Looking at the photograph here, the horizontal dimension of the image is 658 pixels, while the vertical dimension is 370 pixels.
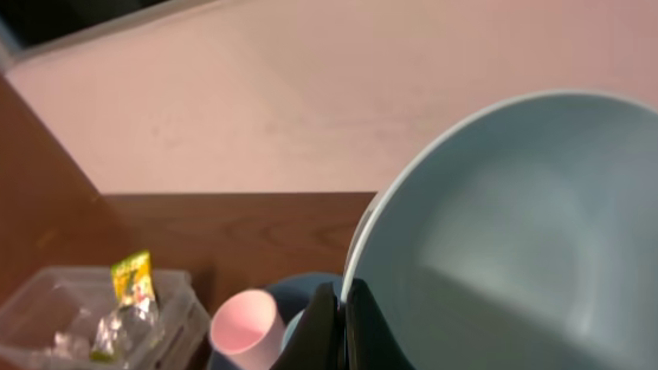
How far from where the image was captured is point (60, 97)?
82.5 cm

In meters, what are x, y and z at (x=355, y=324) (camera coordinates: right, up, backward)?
(0.005, -0.025, -0.071)

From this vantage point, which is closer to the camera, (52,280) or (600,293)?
(600,293)

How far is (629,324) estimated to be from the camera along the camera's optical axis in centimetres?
13.2

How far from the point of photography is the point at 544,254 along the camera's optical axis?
0.14 meters

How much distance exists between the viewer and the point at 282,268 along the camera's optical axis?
0.60 m

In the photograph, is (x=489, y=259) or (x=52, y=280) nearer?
(x=489, y=259)

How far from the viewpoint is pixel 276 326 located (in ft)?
1.35

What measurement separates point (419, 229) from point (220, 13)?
1.768ft

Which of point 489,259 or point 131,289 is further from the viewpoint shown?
point 131,289

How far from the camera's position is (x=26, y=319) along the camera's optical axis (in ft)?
1.93

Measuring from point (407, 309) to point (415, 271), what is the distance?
0.01 meters

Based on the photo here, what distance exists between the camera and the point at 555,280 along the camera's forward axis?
140 mm

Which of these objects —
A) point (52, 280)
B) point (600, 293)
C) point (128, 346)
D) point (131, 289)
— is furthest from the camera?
point (52, 280)

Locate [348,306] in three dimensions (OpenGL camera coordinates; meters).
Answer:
(0.004, -0.025, -0.078)

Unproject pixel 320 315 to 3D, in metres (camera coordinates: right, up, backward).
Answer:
(-0.002, -0.025, -0.075)

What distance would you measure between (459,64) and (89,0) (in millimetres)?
653

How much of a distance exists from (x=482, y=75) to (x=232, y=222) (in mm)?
502

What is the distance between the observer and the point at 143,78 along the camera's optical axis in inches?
27.47

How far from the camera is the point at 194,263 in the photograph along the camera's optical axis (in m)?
0.68

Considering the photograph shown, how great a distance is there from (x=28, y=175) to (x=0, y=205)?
85 mm

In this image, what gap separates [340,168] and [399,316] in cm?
54.5

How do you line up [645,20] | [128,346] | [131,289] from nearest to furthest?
[645,20] < [128,346] < [131,289]
